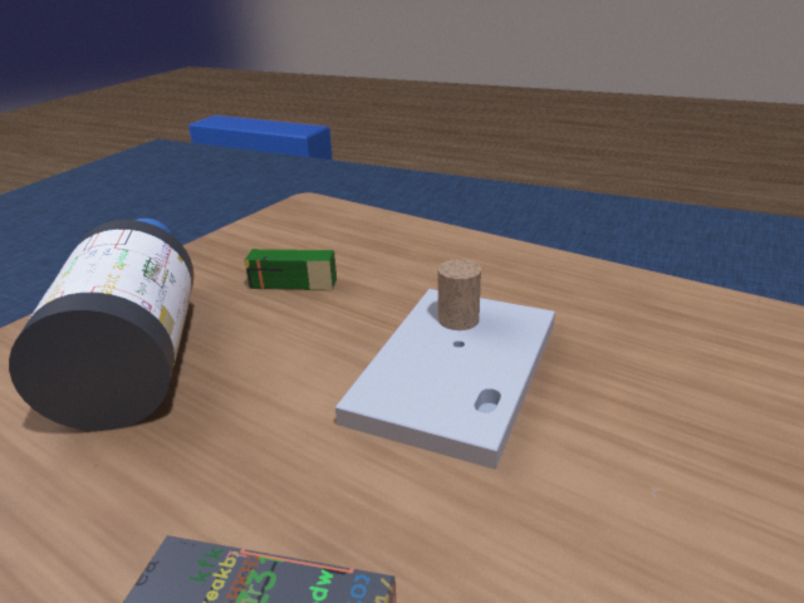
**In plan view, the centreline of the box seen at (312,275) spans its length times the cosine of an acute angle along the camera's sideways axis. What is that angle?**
6°

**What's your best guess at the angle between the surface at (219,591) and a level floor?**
0°

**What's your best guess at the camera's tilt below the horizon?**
30°

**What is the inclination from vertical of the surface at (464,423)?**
90°

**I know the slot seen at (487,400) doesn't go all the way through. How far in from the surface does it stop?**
0.8cm

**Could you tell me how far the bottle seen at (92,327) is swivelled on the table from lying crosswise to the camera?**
80°

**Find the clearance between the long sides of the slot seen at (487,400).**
1.0cm

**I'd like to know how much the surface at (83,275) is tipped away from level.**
5°

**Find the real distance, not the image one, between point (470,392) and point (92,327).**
16.0cm

